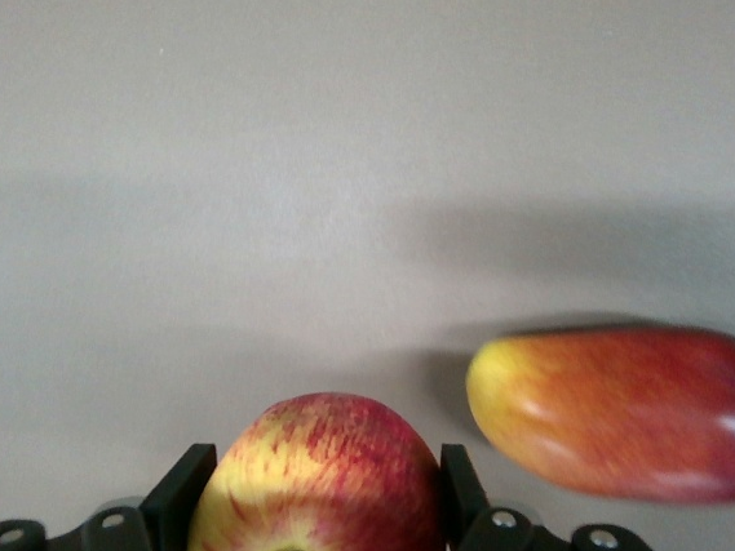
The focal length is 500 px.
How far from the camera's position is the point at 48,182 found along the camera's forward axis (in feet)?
0.852

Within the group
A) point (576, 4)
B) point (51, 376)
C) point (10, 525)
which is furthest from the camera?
point (51, 376)

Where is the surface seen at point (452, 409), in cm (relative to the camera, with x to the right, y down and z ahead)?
(4.0, 6.3, 23.4)

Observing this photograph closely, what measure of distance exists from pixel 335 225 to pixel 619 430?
5.63 inches

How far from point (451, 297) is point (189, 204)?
0.445ft

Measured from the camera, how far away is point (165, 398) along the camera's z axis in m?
0.260

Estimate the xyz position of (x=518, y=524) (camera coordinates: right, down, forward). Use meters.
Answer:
(0.033, 0.054, 0.107)

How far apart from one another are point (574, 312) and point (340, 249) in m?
0.108

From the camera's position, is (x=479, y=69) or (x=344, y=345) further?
(x=344, y=345)

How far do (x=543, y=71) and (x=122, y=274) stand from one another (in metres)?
0.223

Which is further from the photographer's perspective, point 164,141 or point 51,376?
point 51,376

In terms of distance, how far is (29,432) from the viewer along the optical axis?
27.7 cm

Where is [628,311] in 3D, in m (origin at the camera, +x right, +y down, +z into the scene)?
(0.112, 0.016, 0.215)

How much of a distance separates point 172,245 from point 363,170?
104 millimetres

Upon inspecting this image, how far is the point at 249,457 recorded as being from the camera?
0.124m

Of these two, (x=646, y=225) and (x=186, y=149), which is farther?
(x=186, y=149)

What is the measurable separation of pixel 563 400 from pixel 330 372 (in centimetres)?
11.0

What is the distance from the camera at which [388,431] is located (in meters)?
0.136

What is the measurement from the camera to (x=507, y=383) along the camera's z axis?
18.5cm

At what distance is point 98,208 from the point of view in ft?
0.840

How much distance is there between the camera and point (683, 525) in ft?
0.727

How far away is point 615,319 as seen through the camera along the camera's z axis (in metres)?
0.217

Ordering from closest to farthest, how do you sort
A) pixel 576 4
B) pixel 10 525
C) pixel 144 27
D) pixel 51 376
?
pixel 10 525 → pixel 576 4 → pixel 144 27 → pixel 51 376
